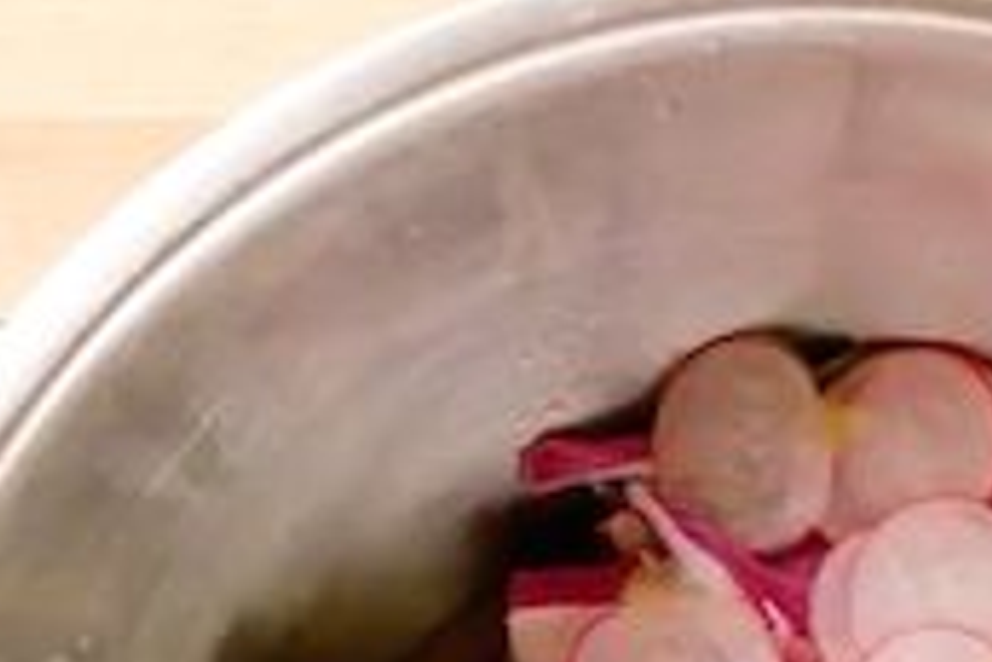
- How wide does the hand have to open to take the radish slice with pink edge at pixel (745, 443) in centimeters? Just the number.
= 2.8
